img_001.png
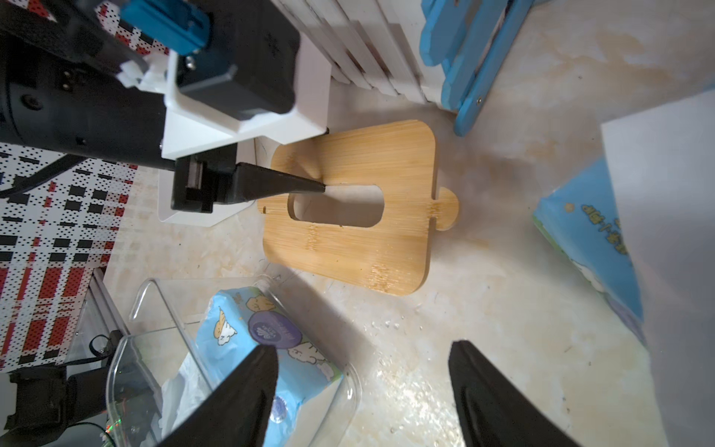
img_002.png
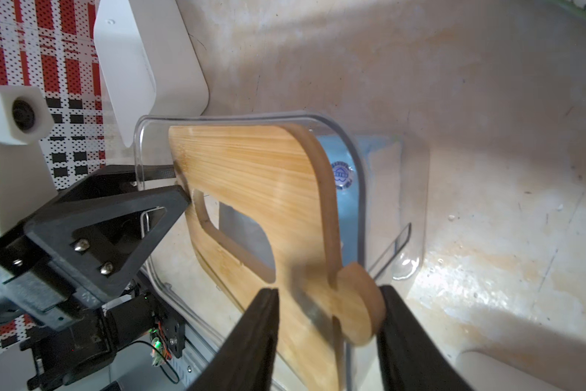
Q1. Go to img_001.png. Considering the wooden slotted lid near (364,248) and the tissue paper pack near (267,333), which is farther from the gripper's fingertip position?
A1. the tissue paper pack

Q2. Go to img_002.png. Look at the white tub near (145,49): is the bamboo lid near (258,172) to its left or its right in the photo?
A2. right

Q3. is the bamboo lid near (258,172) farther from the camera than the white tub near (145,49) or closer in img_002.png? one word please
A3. closer

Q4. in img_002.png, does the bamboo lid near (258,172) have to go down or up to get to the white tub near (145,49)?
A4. up

